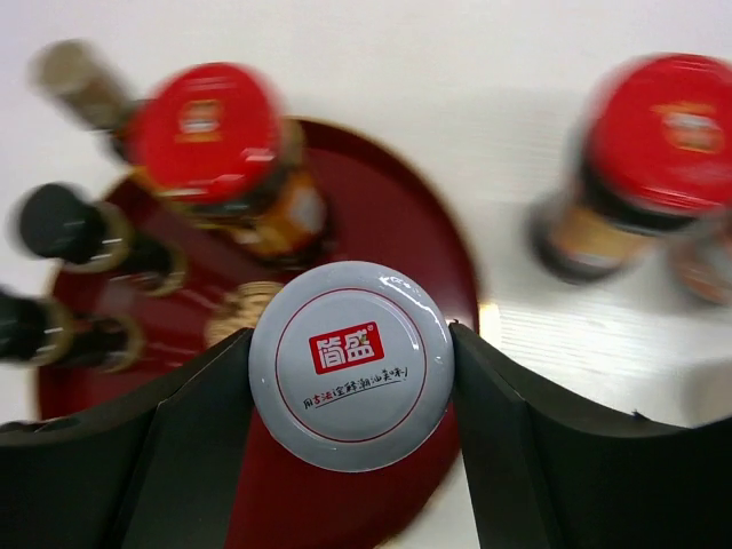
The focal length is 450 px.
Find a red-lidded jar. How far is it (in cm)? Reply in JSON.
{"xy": [217, 148], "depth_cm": 18.4}
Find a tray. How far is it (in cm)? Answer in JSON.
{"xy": [293, 506], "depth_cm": 27.4}
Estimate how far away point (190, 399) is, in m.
0.09
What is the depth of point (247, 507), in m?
0.28
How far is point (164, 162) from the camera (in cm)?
18.6
